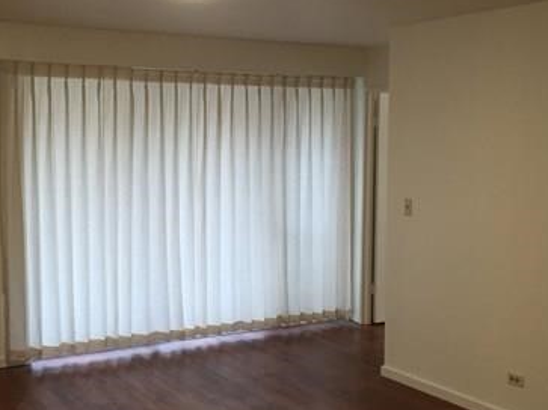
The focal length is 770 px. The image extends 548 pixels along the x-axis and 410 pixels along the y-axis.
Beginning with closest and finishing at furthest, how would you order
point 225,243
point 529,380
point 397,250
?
point 529,380, point 397,250, point 225,243

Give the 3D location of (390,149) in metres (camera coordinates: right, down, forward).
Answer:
(0.78, -0.37, 5.26)

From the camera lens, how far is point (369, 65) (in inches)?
264

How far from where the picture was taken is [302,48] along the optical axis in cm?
638

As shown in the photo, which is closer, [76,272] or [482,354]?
[482,354]

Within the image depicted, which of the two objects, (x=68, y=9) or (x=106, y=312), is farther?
(x=106, y=312)

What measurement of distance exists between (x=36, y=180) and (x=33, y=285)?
768 mm

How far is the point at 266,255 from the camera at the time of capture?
21.4 feet

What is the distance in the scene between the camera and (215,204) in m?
6.23

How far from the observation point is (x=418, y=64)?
5004 mm

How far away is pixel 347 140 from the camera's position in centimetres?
680

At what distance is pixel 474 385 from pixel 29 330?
311 centimetres

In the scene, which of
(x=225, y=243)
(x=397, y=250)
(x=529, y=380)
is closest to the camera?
(x=529, y=380)

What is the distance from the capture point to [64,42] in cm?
537

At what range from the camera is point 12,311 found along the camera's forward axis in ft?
17.8

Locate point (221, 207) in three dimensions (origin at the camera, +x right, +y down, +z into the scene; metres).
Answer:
(-0.43, 0.02, 6.29)

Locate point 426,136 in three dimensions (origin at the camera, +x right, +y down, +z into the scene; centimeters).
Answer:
(97, -44, 498)

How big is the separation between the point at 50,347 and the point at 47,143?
1505 millimetres

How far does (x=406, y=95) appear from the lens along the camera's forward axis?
5.10 m

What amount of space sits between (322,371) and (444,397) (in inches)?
36.5

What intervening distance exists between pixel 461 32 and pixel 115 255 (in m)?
2.92

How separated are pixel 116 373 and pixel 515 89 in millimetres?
3200
